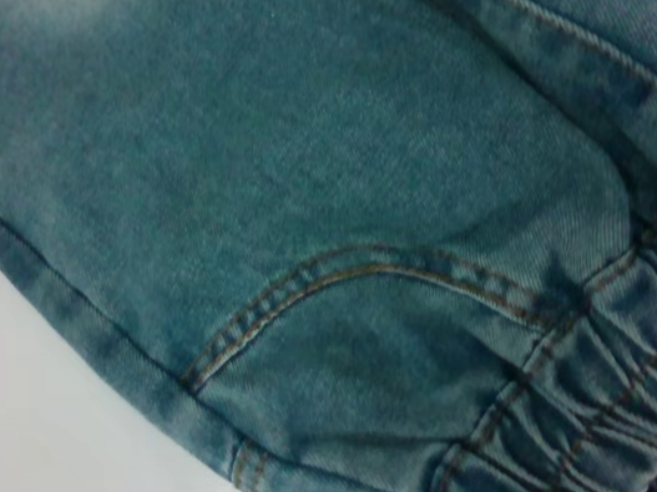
The elastic waistband @ 601,426 is at a depth of 0.212 meters.
By my estimate, the spot at pixel 599,450 is 0.211 meters from the camera.
The Euclidean distance from the elastic waistband @ 601,426 to the spot at pixel 150,132 measures 0.176 meters.
Looking through the camera, the spot at pixel 615,0 is about 0.217 meters away.
